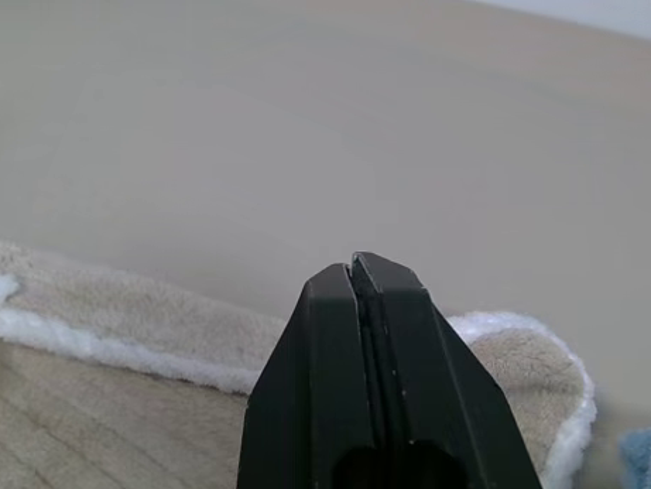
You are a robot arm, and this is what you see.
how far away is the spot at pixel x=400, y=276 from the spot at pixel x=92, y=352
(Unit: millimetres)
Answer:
Roughly 137 millimeters
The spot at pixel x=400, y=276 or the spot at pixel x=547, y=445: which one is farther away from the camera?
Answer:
The spot at pixel x=547, y=445
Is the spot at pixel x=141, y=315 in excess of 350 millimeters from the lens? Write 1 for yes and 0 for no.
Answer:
0
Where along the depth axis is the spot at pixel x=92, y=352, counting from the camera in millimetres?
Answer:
Roughly 183 millimeters
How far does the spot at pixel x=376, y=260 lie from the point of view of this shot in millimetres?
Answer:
Roughly 91 millimeters
